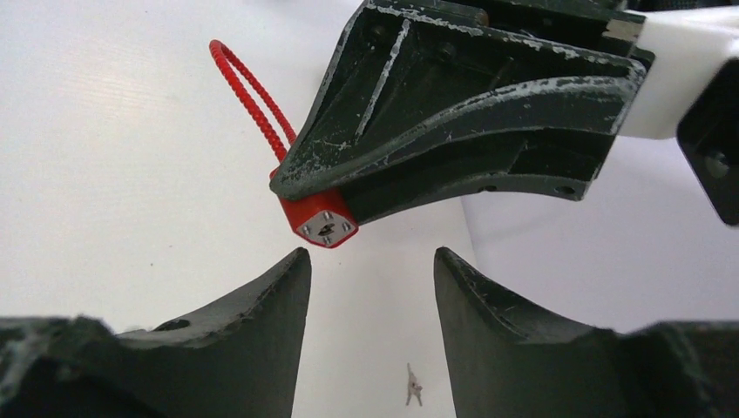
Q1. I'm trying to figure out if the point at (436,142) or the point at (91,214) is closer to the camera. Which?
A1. the point at (436,142)

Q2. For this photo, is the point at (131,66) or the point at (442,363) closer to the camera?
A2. the point at (131,66)

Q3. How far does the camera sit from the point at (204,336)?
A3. about 0.068 m

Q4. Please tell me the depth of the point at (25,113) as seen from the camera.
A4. about 0.281 m

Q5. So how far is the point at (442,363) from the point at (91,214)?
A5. about 0.513 m

